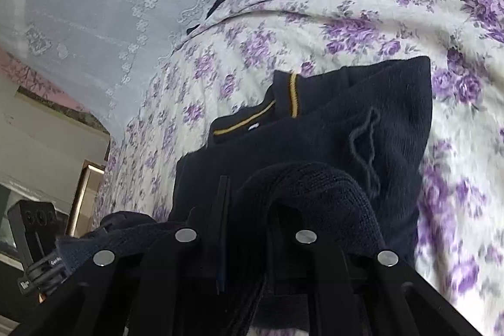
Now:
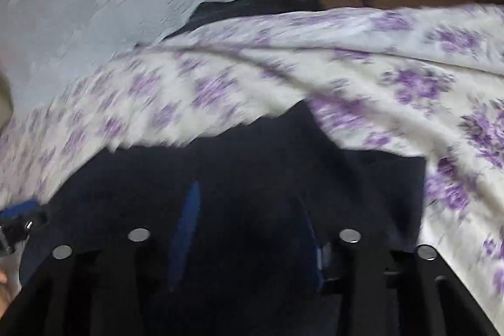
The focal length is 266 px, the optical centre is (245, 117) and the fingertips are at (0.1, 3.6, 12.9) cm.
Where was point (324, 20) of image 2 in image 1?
out of view
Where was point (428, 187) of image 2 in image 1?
[440, 84]
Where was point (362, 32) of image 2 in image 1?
out of view
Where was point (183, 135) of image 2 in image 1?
[247, 94]
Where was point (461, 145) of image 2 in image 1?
[464, 30]
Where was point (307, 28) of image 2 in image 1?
out of view
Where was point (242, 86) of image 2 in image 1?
[276, 37]
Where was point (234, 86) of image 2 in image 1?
[270, 39]
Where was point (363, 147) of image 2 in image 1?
[376, 60]
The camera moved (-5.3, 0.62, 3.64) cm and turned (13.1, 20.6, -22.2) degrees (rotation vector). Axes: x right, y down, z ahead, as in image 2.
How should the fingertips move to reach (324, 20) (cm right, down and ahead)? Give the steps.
Same point in image 1: out of view, so can't triangulate
Depth ≈ 28.3 cm
Right of the camera ≈ 9.1 cm
Down from the camera ≈ -11.2 cm
From the fingertips = (right, down, depth) - fingertips = (9.1, -11.2, 28.3) - (0.1, 3.6, 12.9) = (9.0, -14.8, 15.4) cm
Between the fingers? no
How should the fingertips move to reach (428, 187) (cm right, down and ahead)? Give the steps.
Same point in image 1: (440, 84)
Lens distortion: large, but it mostly cancels out here
Without the rotation = (440, 84) rotated by (-13.1, -20.6, 22.2) degrees = (311, 193)
Parallax in x = 311 - 428 = -117 px
Pixels from centre = 311 - 245 = 66 px
Depth = (focal length * move right - pixels from centre * move ahead) / parallax = (266 * (-5.3) - 66 * 3.64) / (-117) = (-1409.8 - 240.24) / (-117) = -1650.04 / (-117) = 14.1 cm
Right of the camera ≈ 12.1 cm
Down from the camera ≈ 4.7 cm
From the fingertips = (right, down, depth) - fingertips = (12.1, 4.7, 14.1) - (0.1, 3.6, 12.9) = (12.0, 1.1, 1.2) cm
Between the fingers? no
